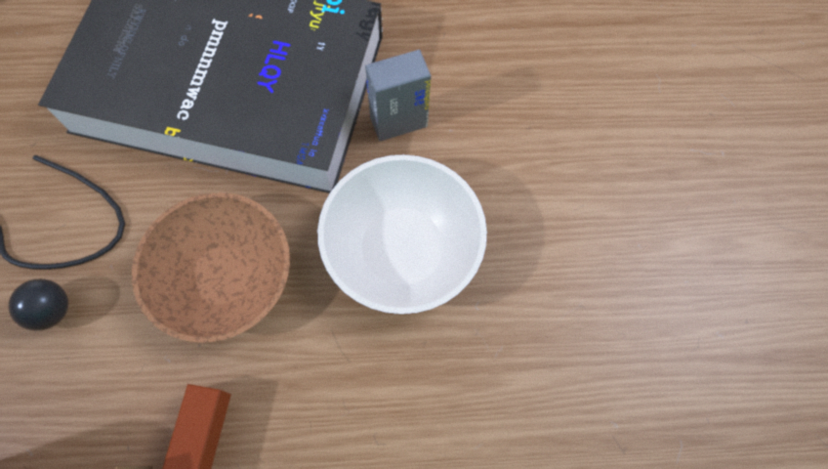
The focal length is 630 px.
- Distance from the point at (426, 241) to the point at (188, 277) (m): 0.138m
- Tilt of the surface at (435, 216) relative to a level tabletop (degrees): 33 degrees
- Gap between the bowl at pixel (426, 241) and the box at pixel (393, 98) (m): 0.026m
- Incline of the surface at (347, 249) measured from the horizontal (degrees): 47 degrees
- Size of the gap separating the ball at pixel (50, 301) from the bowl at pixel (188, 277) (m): 0.040m
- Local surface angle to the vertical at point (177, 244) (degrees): 50 degrees
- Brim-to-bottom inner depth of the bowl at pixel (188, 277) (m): 0.021m
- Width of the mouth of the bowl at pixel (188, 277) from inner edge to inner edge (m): 0.080m
